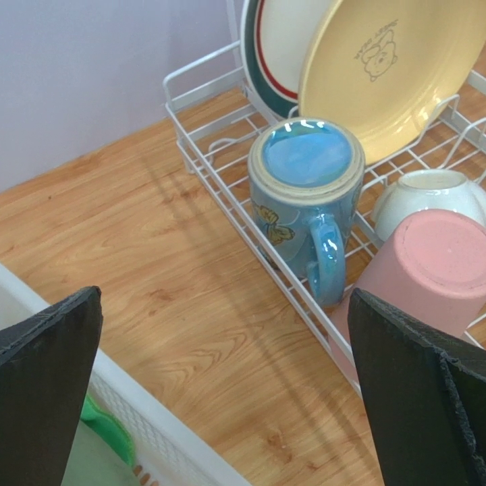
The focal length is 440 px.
1. Which way would a fan aimed from the blue patterned mug at the small white cup at (431, 187) push the air, right or left as seen by the camera?
Right.
2. To open up the sideways distance to the blue patterned mug, should the arm shift right or left as seen by the wrist camera?
Left.
3. Switching sharp focus from the pink cup at (434, 271) to the small white cup at (431, 187), should the focus distance move nearer or farther?
Farther.
4. Towing the small white cup at (431, 187) and the pink cup at (434, 271) away from the lens together, is the small white cup at (431, 187) the trailing one?
No.
5. Say the pink cup at (434, 271) is blown leftward. Does it drift toward the edge or the middle of the image?
The middle.
